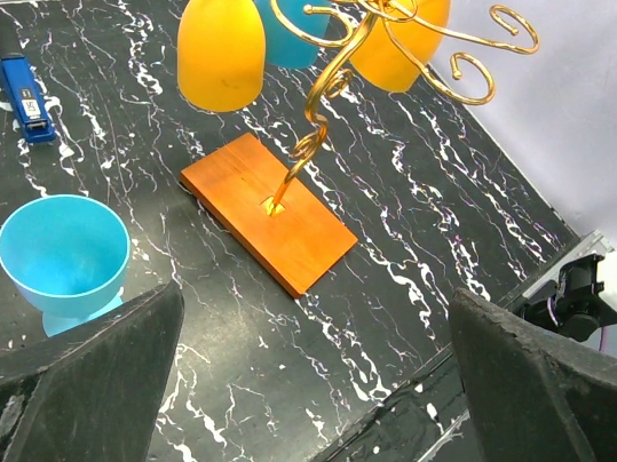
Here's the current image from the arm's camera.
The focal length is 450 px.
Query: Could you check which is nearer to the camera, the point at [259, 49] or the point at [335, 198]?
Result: the point at [259, 49]
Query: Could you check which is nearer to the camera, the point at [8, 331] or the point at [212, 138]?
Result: the point at [8, 331]
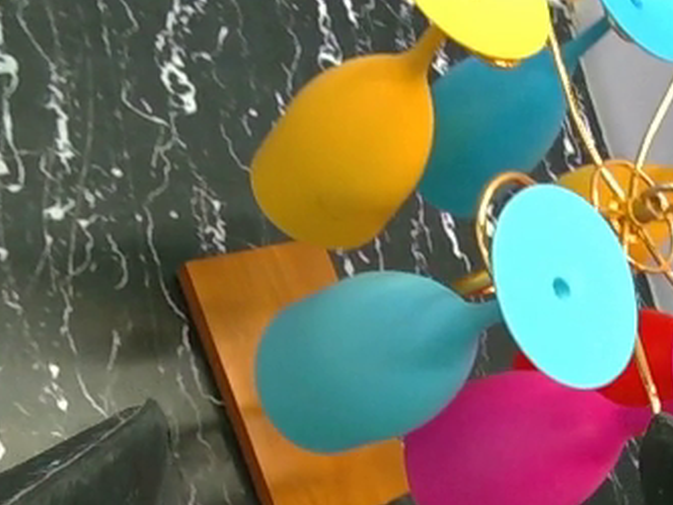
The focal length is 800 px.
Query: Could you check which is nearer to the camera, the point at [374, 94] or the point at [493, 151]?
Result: the point at [374, 94]
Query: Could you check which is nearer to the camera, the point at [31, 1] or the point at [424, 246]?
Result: the point at [31, 1]
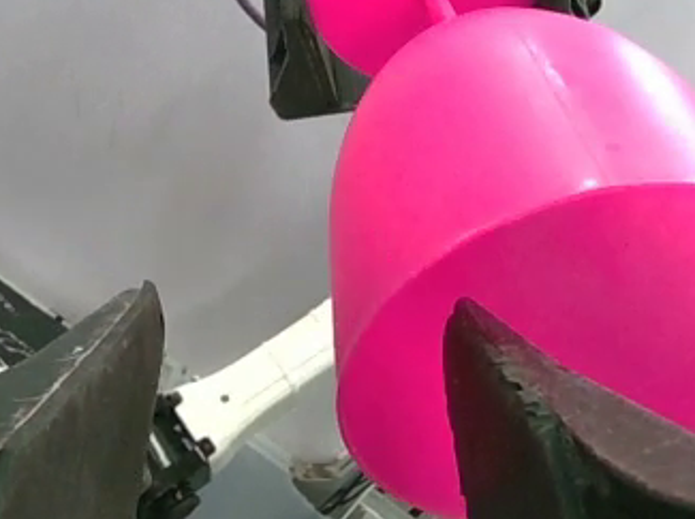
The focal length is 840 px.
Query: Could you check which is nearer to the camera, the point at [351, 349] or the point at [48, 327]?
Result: the point at [351, 349]
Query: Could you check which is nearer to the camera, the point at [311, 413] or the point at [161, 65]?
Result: the point at [161, 65]
